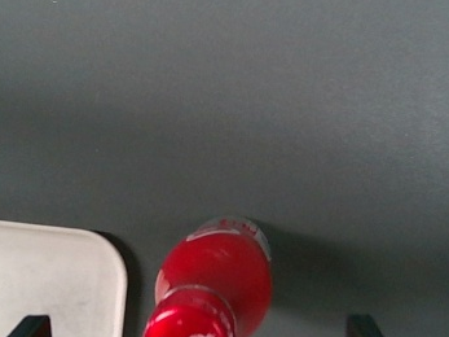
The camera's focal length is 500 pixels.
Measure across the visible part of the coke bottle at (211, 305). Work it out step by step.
True size ~ 4.8 cm
Edges: (161, 267), (250, 334)
Size in pixels = sqrt((250 - 161)**2 + (334 - 267)**2) = 111 px
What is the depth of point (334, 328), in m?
0.321
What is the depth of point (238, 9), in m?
0.335
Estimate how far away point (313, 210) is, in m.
0.326
